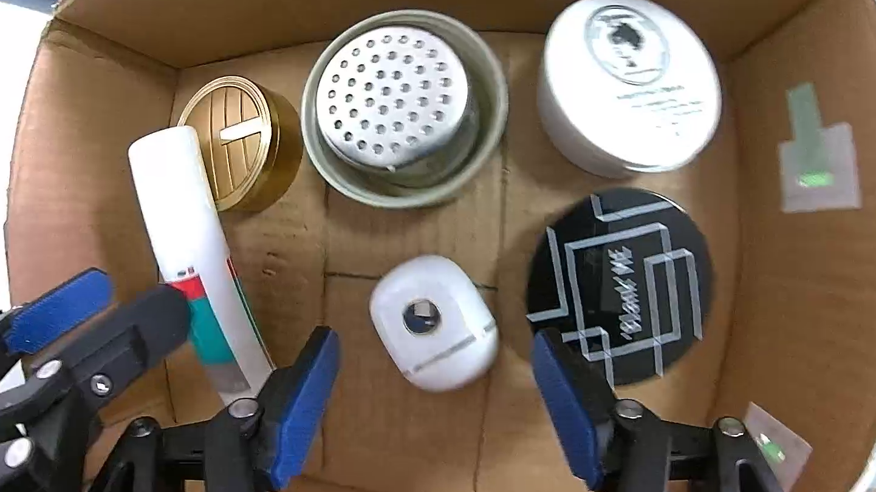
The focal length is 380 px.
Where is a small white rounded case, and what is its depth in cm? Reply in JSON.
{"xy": [434, 338], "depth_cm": 13.6}
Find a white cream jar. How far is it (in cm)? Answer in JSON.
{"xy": [629, 84], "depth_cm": 10.0}
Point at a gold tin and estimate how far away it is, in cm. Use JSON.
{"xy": [237, 141], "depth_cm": 13.8}
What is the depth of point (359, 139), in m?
0.106
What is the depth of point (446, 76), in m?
0.104
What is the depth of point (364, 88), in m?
0.106
